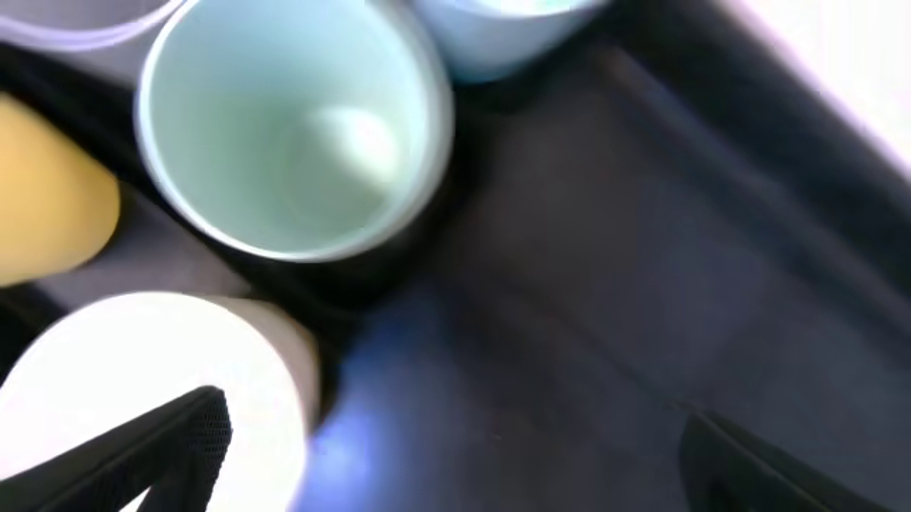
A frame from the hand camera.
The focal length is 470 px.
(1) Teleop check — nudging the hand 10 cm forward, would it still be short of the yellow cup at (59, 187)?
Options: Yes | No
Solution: No
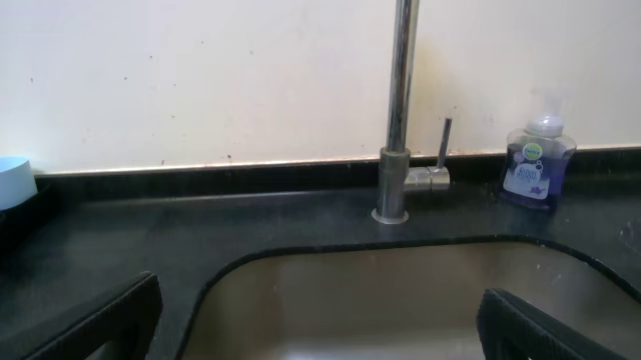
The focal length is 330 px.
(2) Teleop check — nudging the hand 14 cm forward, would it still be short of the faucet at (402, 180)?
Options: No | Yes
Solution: Yes
